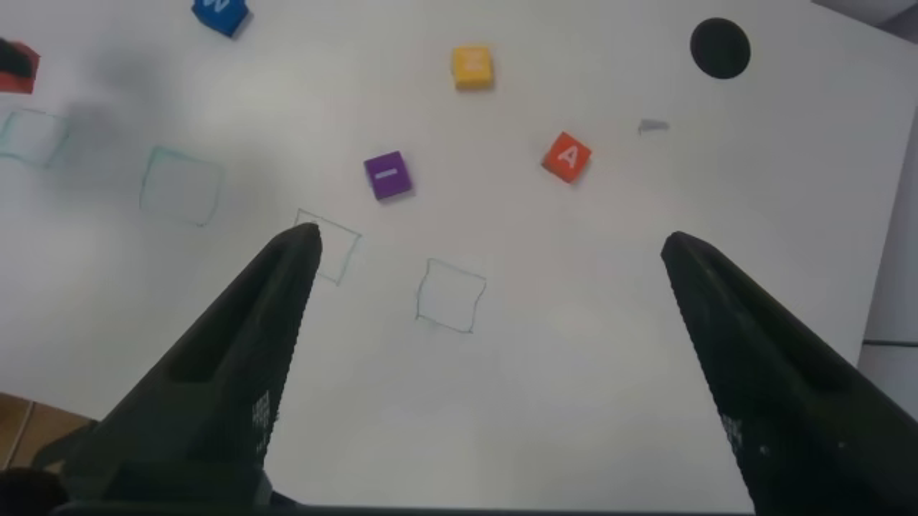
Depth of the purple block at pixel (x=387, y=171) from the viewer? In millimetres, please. approximately 367 mm
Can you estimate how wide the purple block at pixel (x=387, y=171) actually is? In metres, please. approximately 0.029 m
